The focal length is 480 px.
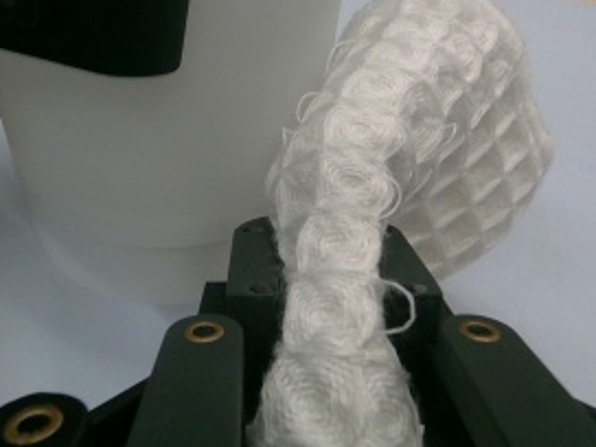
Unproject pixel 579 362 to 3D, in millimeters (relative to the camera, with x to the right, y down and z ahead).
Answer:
(92, 46, 159)

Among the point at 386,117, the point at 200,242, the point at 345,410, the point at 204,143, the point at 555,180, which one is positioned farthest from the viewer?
the point at 555,180

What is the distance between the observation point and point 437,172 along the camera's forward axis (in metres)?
0.12

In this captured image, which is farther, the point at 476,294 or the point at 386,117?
the point at 476,294

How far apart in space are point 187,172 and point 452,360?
0.08 metres

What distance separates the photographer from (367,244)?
0.260 ft

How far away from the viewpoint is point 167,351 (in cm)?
6.7

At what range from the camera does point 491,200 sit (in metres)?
0.14

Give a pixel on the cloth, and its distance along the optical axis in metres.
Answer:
(338, 299), 0.073 metres

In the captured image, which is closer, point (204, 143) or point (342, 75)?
point (342, 75)

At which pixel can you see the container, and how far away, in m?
(141, 156), 0.119 m

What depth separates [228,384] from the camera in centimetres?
6.1

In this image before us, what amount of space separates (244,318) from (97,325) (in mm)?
107

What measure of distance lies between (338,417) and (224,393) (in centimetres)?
1.6

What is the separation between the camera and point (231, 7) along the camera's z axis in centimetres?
10.0

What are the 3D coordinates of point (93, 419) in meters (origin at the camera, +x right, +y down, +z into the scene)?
(-0.027, 0.026, 0.060)

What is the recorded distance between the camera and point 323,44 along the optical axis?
3.92 inches

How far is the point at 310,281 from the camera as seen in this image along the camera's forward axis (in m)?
0.08

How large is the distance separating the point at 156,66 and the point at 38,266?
123 millimetres
